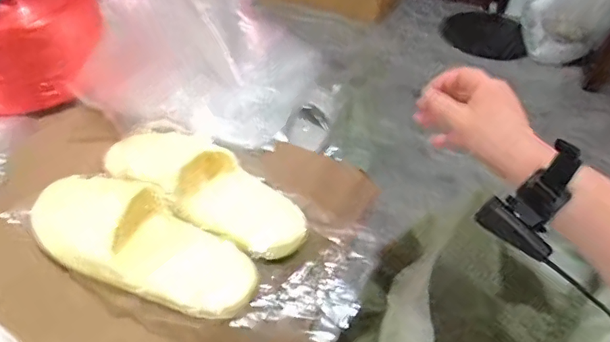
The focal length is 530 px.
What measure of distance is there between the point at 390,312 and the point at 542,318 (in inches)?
14.01

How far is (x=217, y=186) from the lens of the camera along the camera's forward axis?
0.605 meters

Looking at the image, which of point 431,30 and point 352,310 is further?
point 431,30

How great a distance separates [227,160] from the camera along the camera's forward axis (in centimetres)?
61.5

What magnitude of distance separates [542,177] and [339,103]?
864 mm

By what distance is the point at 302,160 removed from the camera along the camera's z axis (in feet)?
2.294

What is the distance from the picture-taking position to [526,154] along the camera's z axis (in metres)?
0.452

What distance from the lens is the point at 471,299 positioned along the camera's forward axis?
73.8 centimetres

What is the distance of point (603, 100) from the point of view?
176.2 centimetres

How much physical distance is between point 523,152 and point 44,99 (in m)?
0.612

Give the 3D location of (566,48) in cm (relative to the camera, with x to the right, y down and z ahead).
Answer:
(90.4, -42.3, 182.4)

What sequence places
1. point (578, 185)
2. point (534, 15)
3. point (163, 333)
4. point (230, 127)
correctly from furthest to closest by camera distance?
point (534, 15)
point (230, 127)
point (163, 333)
point (578, 185)

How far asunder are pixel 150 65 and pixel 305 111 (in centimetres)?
50.4

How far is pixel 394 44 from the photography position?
6.161 ft

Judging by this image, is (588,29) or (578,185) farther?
(588,29)

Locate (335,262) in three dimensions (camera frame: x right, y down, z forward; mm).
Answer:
(33, 99, 571)

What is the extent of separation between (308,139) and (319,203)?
0.543m

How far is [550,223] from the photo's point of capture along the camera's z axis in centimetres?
46.8

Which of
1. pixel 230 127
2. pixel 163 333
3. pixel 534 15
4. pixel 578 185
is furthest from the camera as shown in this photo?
pixel 534 15

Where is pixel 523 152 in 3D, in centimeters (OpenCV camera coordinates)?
(18.8, -1.6, 45.3)

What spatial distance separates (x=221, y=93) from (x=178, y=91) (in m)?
0.056

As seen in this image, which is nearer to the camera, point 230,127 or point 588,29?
point 230,127

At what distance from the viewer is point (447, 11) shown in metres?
2.093
